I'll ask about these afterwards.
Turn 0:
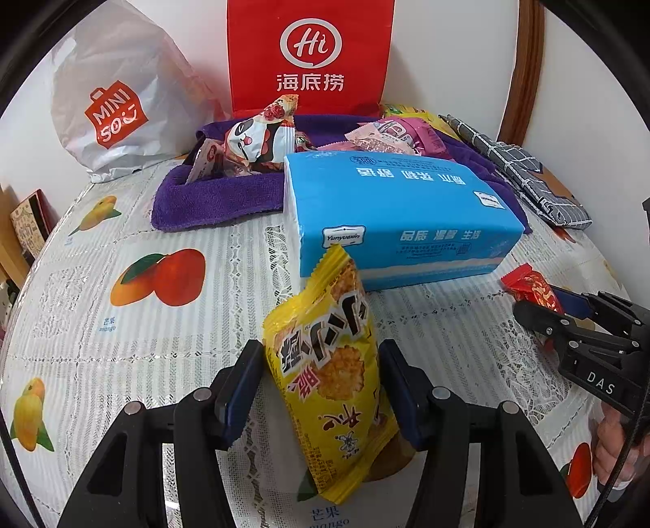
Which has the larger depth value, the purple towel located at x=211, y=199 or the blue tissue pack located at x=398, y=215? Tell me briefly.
The purple towel is deeper.
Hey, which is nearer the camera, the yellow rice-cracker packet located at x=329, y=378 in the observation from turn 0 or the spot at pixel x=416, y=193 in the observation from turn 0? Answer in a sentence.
The closer one is the yellow rice-cracker packet located at x=329, y=378 in the observation from turn 0.
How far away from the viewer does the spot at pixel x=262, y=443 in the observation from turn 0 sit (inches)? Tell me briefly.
3.7 in from the camera.
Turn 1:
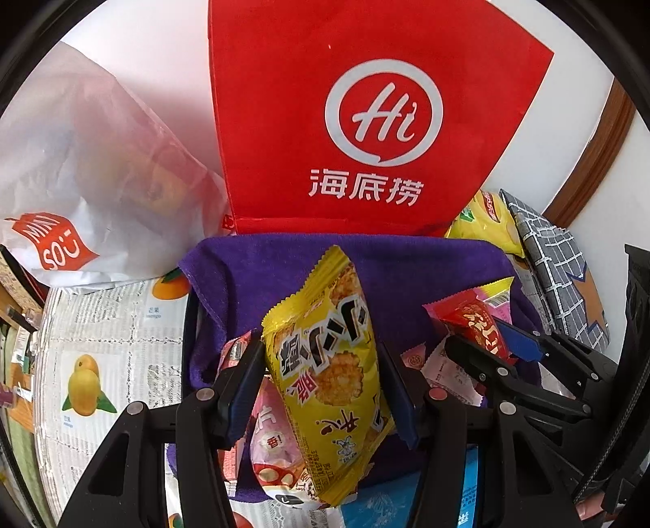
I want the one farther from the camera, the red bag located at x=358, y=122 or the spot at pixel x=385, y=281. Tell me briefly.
The spot at pixel x=385, y=281, I'd say.
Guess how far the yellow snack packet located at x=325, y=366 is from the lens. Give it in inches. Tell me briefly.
Estimated at 3.5 in.
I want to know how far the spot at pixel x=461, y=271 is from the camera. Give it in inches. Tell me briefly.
Close to 10.2 in.
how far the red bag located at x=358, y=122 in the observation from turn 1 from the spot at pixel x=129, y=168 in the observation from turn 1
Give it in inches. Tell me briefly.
Just about 6.4 in.
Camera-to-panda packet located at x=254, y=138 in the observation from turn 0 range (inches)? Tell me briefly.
Its depth is about 5.7 in.
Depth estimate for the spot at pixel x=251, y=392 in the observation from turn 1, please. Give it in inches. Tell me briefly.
Maybe 3.5 in.
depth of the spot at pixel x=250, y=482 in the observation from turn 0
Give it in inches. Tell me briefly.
Roughly 3.1 in.
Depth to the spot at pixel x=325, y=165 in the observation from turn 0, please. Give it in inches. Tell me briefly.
Somewhere near 5.3 in.
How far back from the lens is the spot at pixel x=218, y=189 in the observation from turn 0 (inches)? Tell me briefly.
Approximately 6.4 in.
